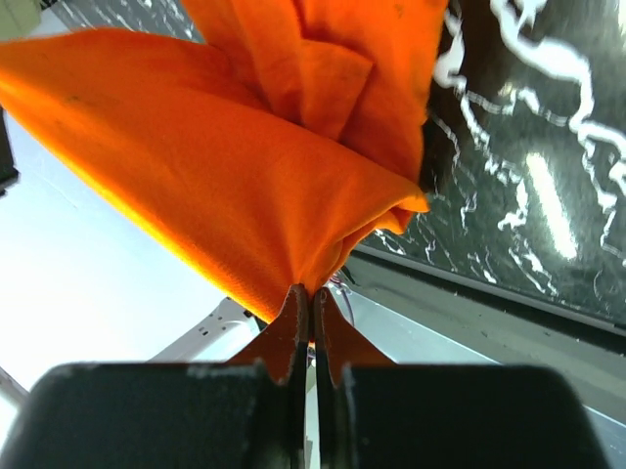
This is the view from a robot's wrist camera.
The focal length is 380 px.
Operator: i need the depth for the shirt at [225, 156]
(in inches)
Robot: The shirt at [225, 156] sits about 7.2in away.
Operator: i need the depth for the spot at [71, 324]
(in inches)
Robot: The spot at [71, 324] sits about 29.8in away.
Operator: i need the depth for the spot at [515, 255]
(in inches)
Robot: The spot at [515, 255] sits about 9.7in away.
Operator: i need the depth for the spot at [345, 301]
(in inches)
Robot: The spot at [345, 301] sits about 28.5in away.
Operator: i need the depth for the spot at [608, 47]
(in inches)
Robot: The spot at [608, 47] sits about 4.8in away.
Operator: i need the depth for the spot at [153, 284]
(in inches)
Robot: The spot at [153, 284] sits about 32.5in away.
